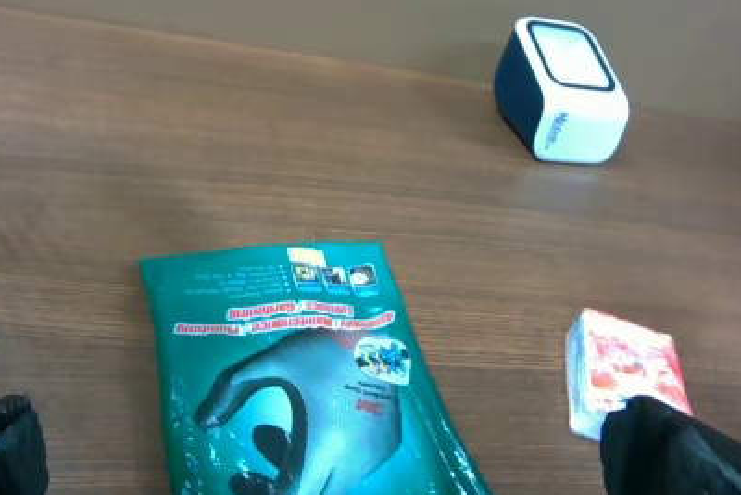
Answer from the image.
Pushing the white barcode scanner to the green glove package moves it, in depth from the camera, closer
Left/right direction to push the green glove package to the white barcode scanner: right.
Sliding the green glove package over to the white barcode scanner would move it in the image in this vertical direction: up.
